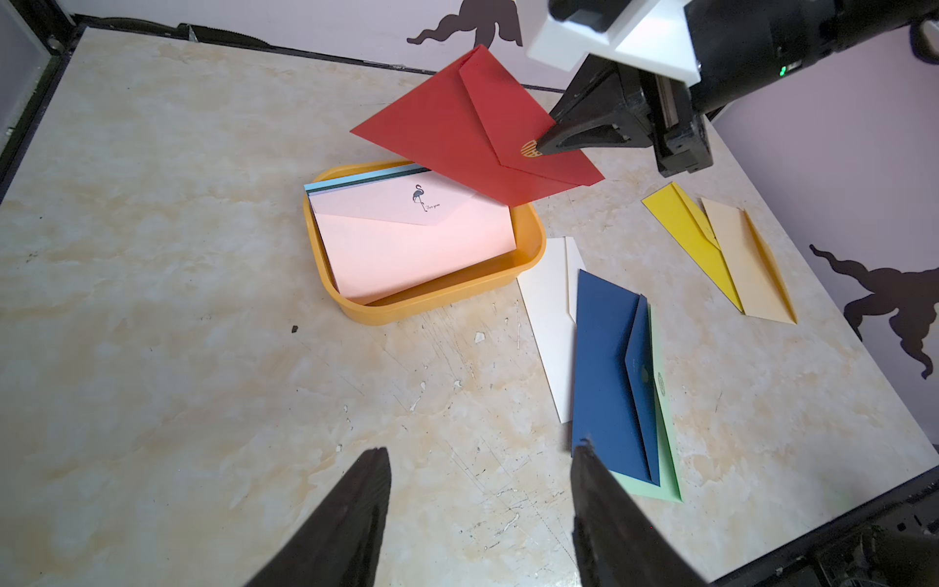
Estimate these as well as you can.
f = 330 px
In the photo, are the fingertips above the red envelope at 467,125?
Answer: No.
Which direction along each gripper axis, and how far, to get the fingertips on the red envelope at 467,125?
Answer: Measured from the fingertips in the gripper frame, the red envelope at 467,125 lies 0.4 centimetres to the left, 7.5 centimetres up and 18.9 centimetres forward.
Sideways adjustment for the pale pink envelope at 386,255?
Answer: 8.7 centimetres to the left to line up with the pale pink envelope at 386,255.
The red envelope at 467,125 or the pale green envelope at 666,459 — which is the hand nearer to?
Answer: Closest is the red envelope.
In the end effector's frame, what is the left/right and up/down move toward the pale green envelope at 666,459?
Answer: Aligning the claw with the pale green envelope at 666,459 in the gripper's own frame takes 21.6 centimetres to the right and 24.4 centimetres down.
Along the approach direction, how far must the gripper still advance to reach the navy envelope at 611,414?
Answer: Estimated 20.2 centimetres.
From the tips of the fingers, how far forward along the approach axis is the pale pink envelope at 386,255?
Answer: Estimated 24.6 centimetres.
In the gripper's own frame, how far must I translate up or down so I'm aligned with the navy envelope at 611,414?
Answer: The up/down offset of the navy envelope at 611,414 from the tool axis, in the gripper frame, is 20.3 centimetres down.
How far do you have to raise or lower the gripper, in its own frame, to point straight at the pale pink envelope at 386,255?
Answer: The up/down move of the end effector in its own frame that lines it up with the pale pink envelope at 386,255 is 4.1 centimetres down.
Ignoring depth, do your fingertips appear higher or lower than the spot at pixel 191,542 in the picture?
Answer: In the picture, the fingertips appear higher than the spot at pixel 191,542.
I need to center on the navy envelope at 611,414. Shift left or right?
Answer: From what I can see, right.
